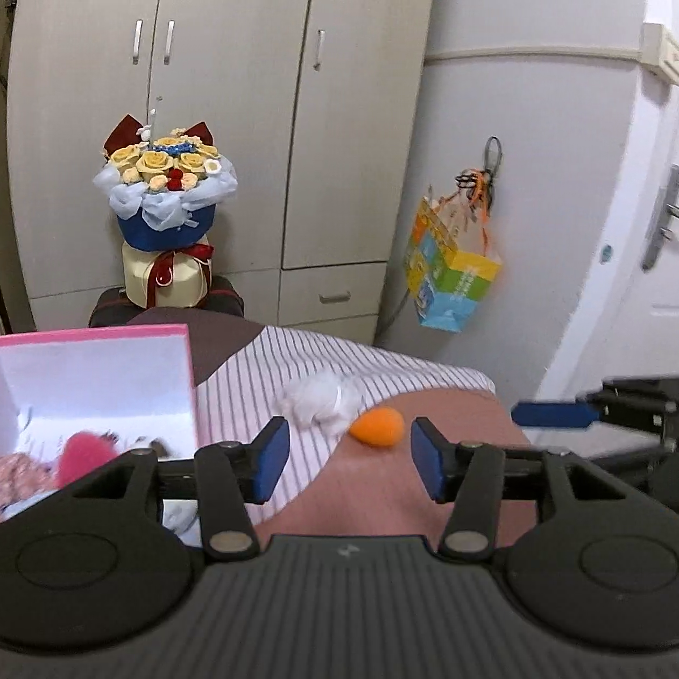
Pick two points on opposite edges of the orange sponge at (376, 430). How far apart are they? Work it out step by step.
Actual span ~ 3.8 cm
Edge pixels: (376, 407), (376, 446)
Span in the image = 446 - 407 = 39 px
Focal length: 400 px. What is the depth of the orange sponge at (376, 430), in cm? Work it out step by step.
Distance from the camera = focal length * actual span / span in the image = 400 * 3.8 / 39 = 39.0 cm
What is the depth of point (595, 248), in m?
0.568
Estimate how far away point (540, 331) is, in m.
0.700
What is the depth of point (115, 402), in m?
0.342
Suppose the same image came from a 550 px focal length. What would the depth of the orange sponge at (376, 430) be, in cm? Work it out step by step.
Distance from the camera = focal length * actual span / span in the image = 550 * 3.8 / 39 = 53.6 cm
